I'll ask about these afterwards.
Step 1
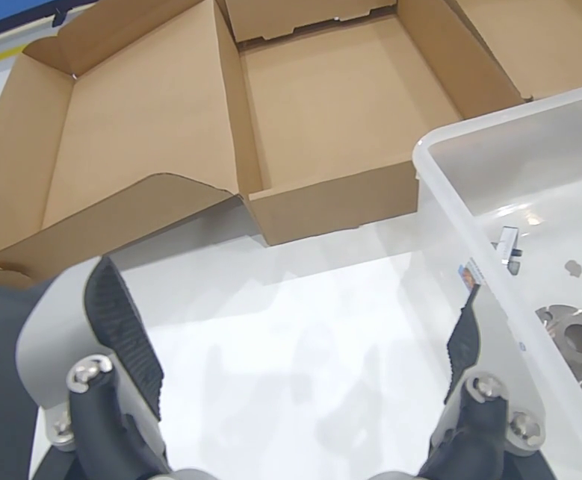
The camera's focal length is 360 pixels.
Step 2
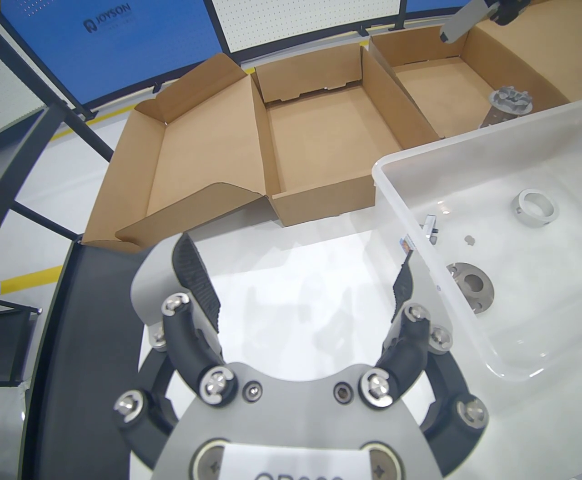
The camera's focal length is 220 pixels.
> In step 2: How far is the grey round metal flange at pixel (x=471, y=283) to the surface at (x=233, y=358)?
0.262 m
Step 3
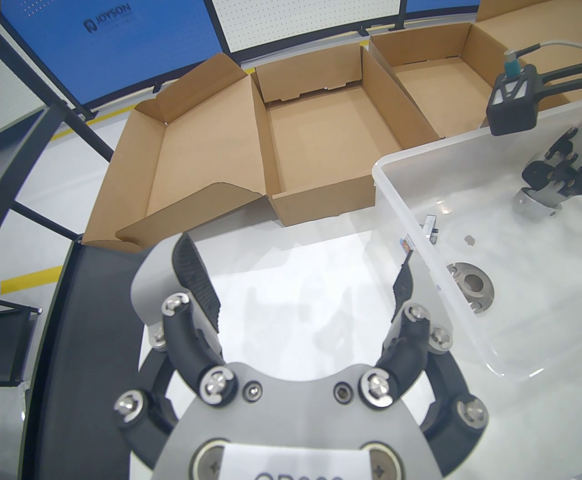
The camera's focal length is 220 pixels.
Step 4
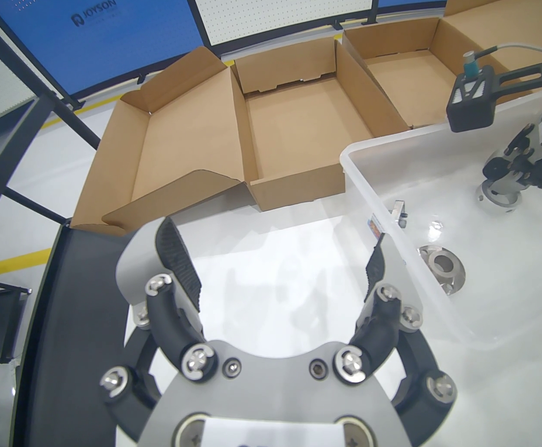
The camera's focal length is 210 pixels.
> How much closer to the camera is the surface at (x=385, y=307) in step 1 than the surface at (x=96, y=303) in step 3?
0.185 m
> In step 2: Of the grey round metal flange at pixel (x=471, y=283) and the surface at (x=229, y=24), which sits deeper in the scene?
the surface at (x=229, y=24)
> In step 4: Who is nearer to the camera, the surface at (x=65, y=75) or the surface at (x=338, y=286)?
the surface at (x=338, y=286)
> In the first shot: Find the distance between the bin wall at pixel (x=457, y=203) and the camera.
0.200 m
